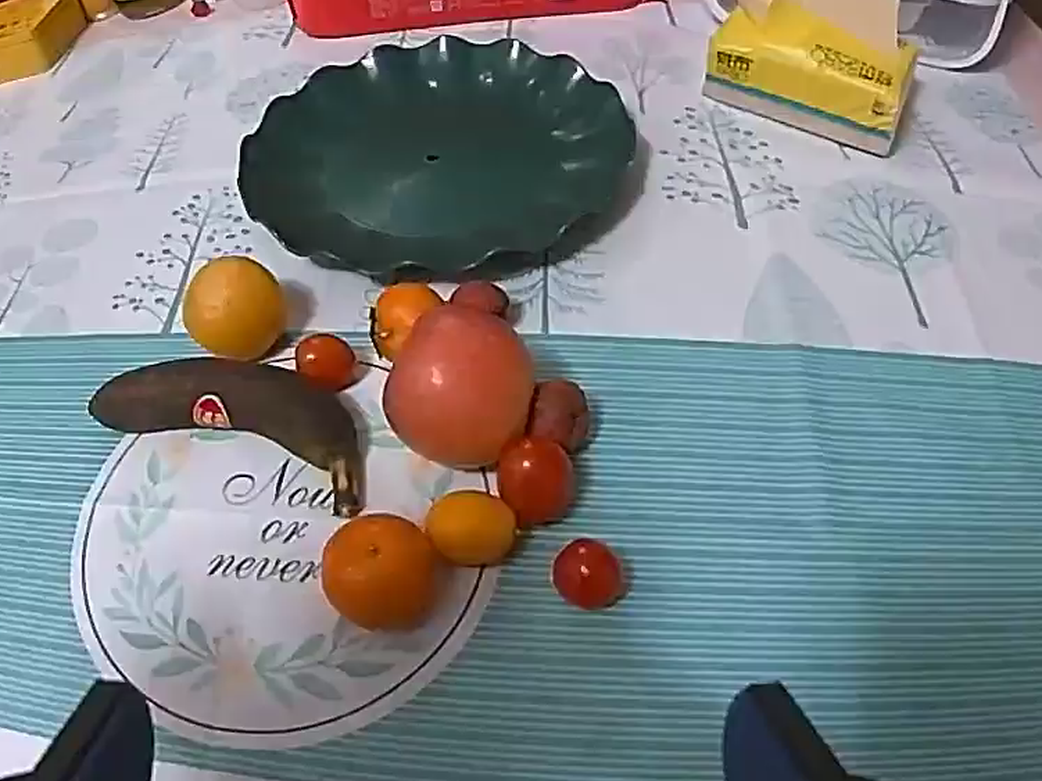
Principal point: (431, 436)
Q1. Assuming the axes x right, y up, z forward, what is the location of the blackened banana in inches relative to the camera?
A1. -4.6, 1.3, 15.4

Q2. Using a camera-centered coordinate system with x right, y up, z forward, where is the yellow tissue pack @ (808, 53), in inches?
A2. 9.4, 10.4, 18.3

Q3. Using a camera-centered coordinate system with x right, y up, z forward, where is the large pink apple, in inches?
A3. 0.4, 1.3, 13.5

